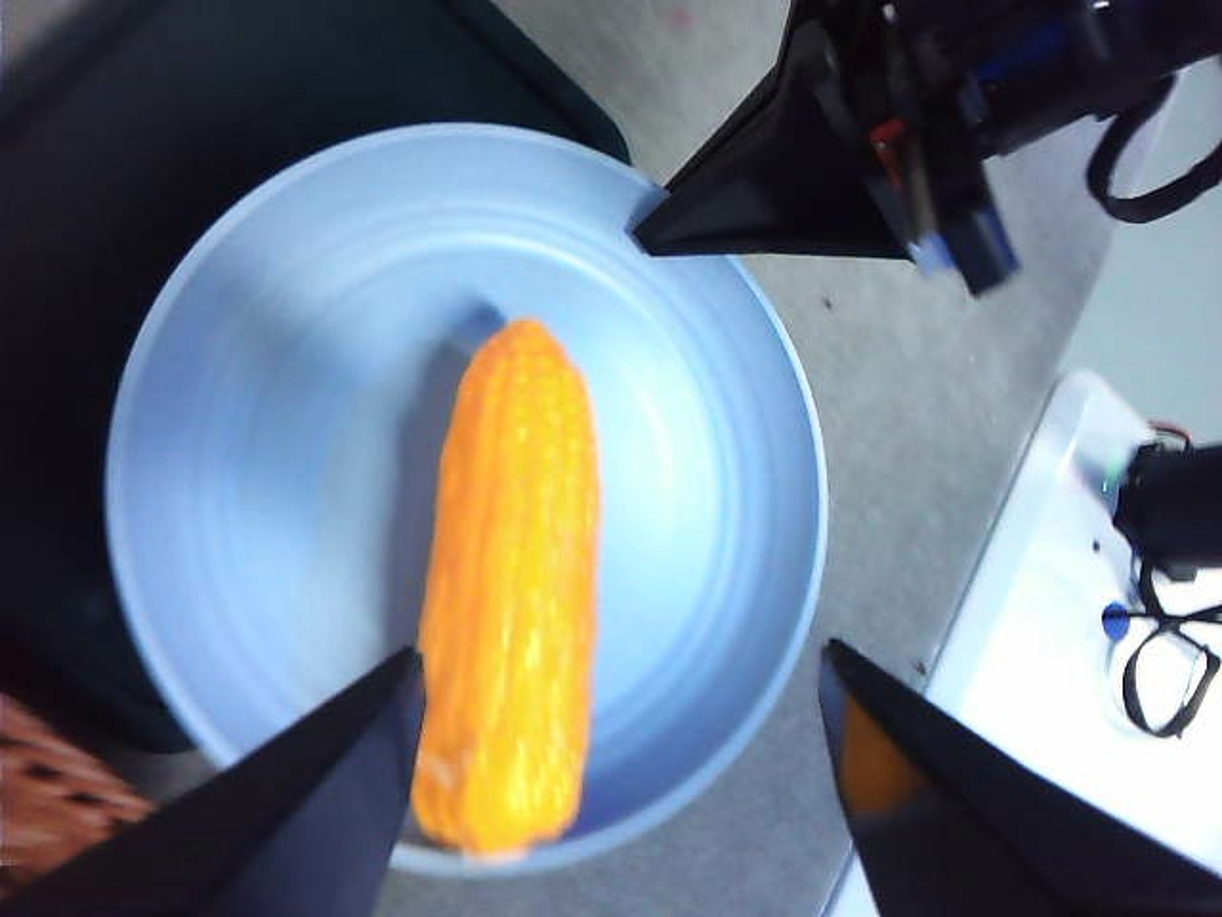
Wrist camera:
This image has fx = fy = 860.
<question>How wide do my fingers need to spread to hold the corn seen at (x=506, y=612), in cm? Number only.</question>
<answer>4.5</answer>
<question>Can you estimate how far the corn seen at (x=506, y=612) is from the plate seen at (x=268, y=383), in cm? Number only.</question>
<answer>9.8</answer>
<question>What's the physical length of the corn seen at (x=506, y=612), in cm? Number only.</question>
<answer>14.1</answer>
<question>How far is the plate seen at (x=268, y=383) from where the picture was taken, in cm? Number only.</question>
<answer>24.7</answer>
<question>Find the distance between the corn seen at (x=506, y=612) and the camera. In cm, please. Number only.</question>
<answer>21.6</answer>
